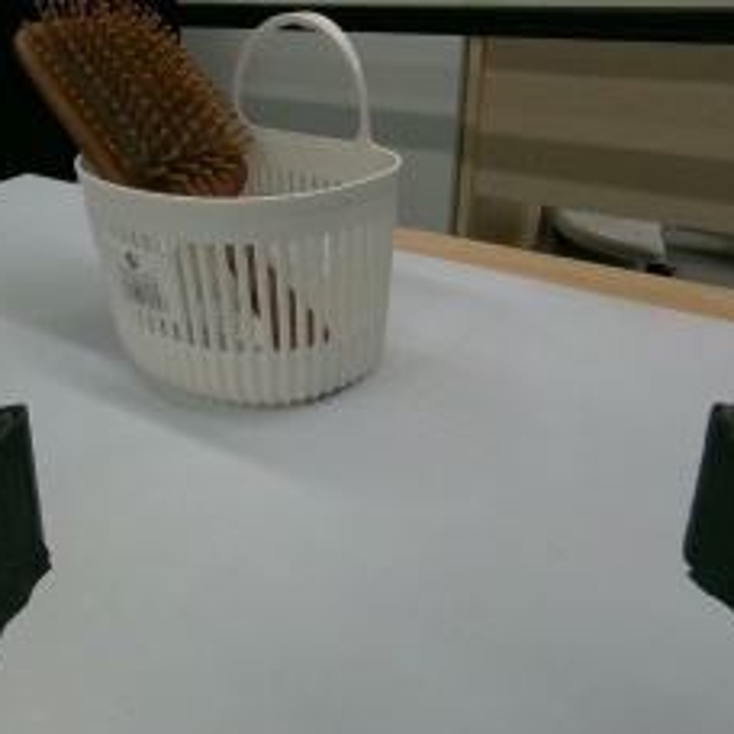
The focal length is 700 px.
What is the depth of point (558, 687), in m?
0.201
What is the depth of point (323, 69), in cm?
156.9
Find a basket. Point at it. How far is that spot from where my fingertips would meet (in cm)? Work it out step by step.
Where the fingertips would meet: at (356, 426), depth: about 11.2 cm
Basket: at (249, 278), depth: about 28.8 cm
Ahead = object depth - fingertip depth = 28.8 - 11.2 = 17.6 cm
Right of the fingertips: about -3.0 cm
Down from the fingertips: about -5.1 cm
Total distance = sqrt(ahead^2 + right^2 + down^2) = sqrt(17.6^2 + (-3.0)^2 + (-5.1)^2) = 18.6 cm
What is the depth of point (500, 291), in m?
0.427
